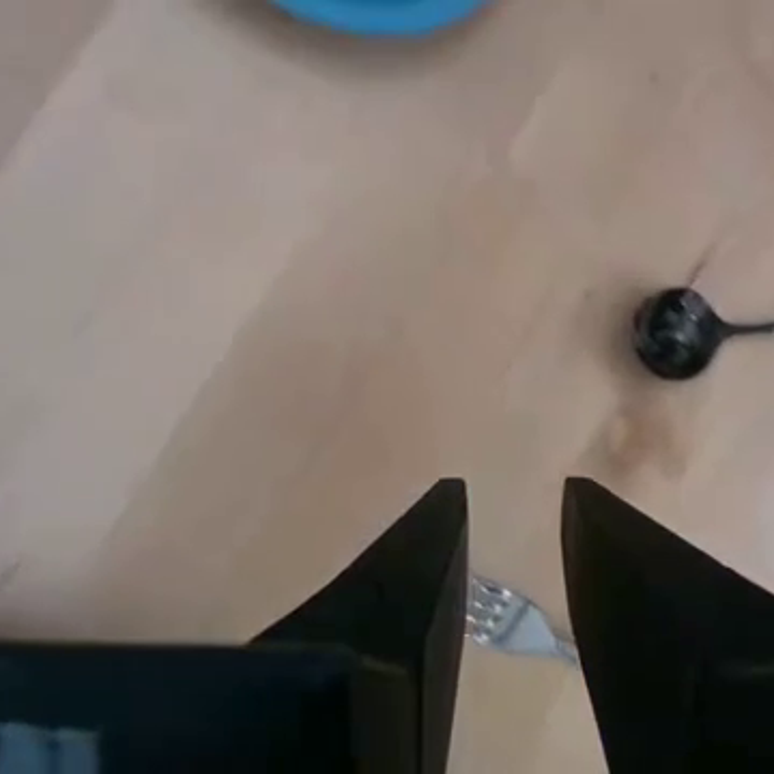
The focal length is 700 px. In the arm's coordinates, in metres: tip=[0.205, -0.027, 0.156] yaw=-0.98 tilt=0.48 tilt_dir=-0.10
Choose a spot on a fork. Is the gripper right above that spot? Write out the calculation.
Fork: at (508, 622)
Where the gripper would land: (339, 451)
Offset right in the image ≈ 0.067 m
Offset up in the image ≈ -0.070 m
Image right, in the arm's axes = (cos(yaw), sin(yaw)) = (cos(-0.98), sin(-0.98)) = (0.557, -0.830)
Image up, in the arm's axes = (-sin(yaw), cos(yaw)) = (0.830, 0.557)
Move = offset right × image right + offset up × image up = 0.067 × (0.557, -0.830) + (-0.070) × (0.830, 0.557) = (-0.021, -0.095) m
Goal = tip + move = (0.205, -0.027) + (-0.021, -0.095) = (0.184, -0.122) m
Distance to move = √((-0.021)² + (-0.095)²) = 0.097 m
Lined up (within 0.02 m)? 0.097 ≥ 0.02, so no
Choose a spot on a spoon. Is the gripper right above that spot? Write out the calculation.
Spoon: at (684, 332)
Where the gripper would land: (339, 451)
Offset right in the image ≈ 0.133 m
Offset up in the image ≈ 0.046 m
Image right, in the arm's axes = (cos(yaw), sin(yaw)) = (cos(-0.98), sin(-0.98)) = (0.557, -0.830)
Image up, in the arm's axes = (-sin(yaw), cos(yaw)) = (0.830, 0.557)
Move = offset right × image right + offset up × image up = 0.133 × (0.557, -0.830) + 0.046 × (0.830, 0.557) = (0.112, -0.085) m
Goal = tip + move = (0.205, -0.027) + (0.112, -0.085) = (0.317, -0.112) m
Distance to move = √(0.112² + (-0.085)²) = 0.141 m
Lined up (within 0.02 m)? 0.141 ≥ 0.02, so no
